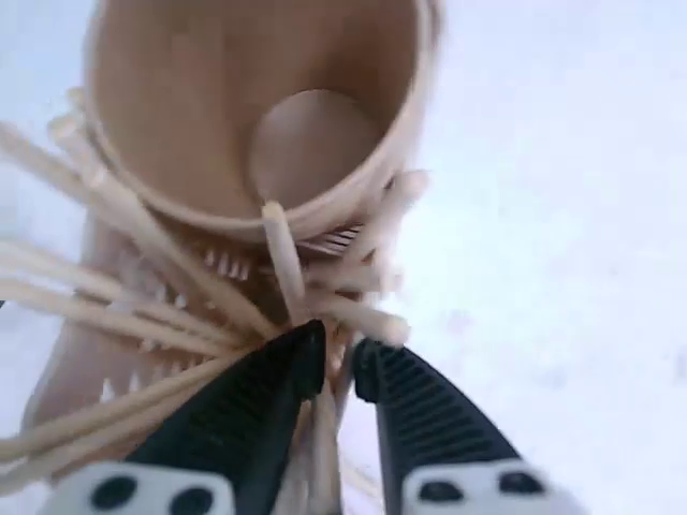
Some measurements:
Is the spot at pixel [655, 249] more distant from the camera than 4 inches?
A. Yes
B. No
A. Yes
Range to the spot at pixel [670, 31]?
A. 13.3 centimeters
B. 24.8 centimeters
B. 24.8 centimeters
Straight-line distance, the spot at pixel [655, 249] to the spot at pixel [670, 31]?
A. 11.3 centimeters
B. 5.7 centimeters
A. 11.3 centimeters
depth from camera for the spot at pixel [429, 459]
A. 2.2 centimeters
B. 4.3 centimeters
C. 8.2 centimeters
C. 8.2 centimeters
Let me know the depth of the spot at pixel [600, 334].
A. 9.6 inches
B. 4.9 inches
A. 9.6 inches
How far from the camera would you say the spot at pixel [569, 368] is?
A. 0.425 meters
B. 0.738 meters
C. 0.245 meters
C. 0.245 meters
